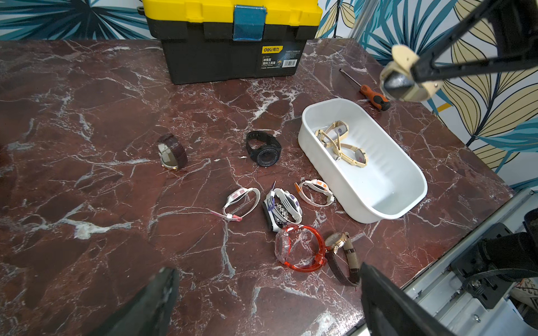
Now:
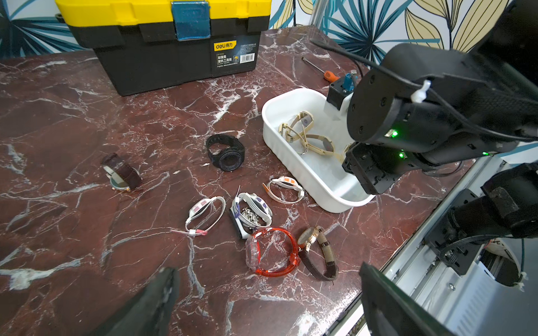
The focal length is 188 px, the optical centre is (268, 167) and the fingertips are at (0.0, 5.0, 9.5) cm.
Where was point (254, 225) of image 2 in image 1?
[285, 220]
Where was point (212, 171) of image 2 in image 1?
[248, 164]
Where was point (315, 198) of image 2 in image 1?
[344, 205]
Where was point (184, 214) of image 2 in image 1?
[222, 199]
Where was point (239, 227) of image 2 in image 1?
[271, 220]
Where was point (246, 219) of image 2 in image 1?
[278, 214]
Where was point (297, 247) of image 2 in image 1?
[324, 248]
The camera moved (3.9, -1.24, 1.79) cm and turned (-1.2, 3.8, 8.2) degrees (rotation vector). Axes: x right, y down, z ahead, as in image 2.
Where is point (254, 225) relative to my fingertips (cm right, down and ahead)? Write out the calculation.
Match in image 1: (285, 220)
Lens distortion: small
Corrected for the turn = (285, 220) rotated by (1.2, -3.8, -8.2) degrees = (279, 213)
Parallax in x = 279 − 254 = 25 px
Pixels from centre = 279 − 268 = 11 px
Depth = (focal length × move right − pixels from centre × move ahead) / parallax = (188 × 3.9 − 11 × 1.79) / 25 = (733.2 − 19.69) / 25 = 713.51 / 25 = 28.5 cm
Right of the camera ≈ -2.2 cm
Down from the camera ≈ 8.2 cm
Offset = (right, down, depth) − fingertips = (-2.2, 8.2, 28.5) − (0.0, 5.0, 9.5) = (-2.2, 3.2, 19.0) cm
Is that point where the fingertips would close? no
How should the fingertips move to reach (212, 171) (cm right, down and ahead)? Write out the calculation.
Match in image 1: (248, 164)
Lens distortion: small
Corrected for the turn = (248, 164) rotated by (1.2, -3.8, -8.2) degrees = (235, 164)
Parallax in x = 235 − 212 = 23 px
Pixels from centre = 235 − 268 = -33 px
Depth = (focal length × move right − pixels from centre × move ahead) / parallax = (188 × 3.9 − (-33) × 1.79) / 23 = (733.2 − (-59.07)) / 23 = 792.27 / 23 = 34.4 cm
Right of the camera = (x − centre x) × depth / focal length = (212 − 268) × 34.4 / 188 = -10.2 cm
Down from the camera = (y − centre y) × depth / focal length = (171 − 167) × 34.4 / 188 = 0.7 cm
Offset = (right, down, depth) − fingertips = (-10.2, 0.7, 34.4) − (0.0, 5.0, 9.5) = (-10.2, -4.3, 24.9) cm
Is that point where the fingertips would close? no
